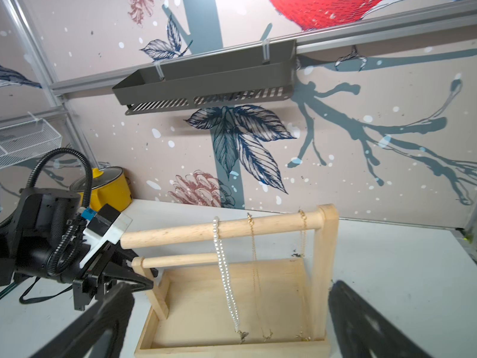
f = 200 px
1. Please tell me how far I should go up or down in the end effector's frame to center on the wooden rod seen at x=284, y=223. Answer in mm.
In the gripper's frame, the vertical correction needed to align with the wooden rod seen at x=284, y=223 is 43 mm down.
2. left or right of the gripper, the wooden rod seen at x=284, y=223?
Easy: right.
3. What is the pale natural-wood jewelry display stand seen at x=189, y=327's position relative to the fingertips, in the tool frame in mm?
Looks like 78 mm left, 312 mm down and 154 mm forward.
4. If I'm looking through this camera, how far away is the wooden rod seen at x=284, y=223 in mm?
Depth: 206 mm.
